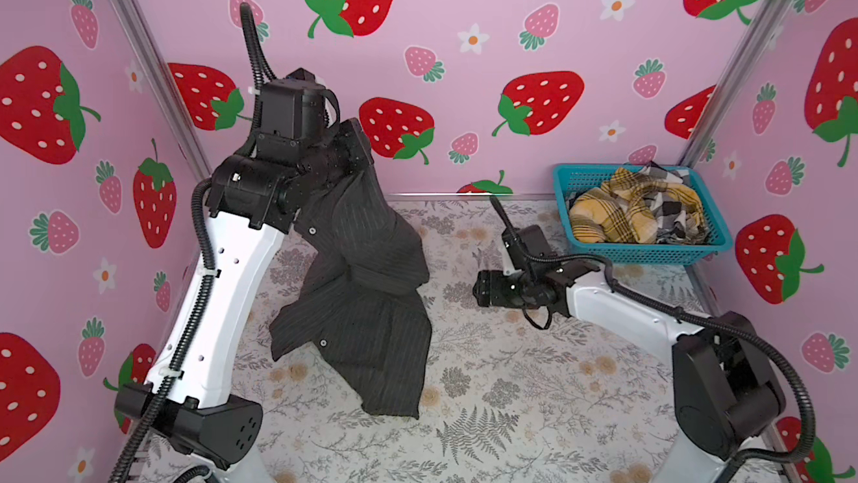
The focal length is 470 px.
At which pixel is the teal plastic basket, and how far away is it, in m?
(570, 178), 1.173 m
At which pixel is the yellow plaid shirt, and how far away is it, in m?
(647, 204), 1.085 m
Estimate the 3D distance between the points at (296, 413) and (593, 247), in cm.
70.0
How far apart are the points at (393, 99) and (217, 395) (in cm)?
77.4
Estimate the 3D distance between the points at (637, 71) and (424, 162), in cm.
51.3
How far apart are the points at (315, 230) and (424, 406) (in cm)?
38.8
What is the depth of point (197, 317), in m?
0.43
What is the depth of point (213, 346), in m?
0.43
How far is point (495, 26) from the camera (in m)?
0.94
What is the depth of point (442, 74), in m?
1.02
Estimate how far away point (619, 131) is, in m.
1.13
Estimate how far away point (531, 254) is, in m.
0.73
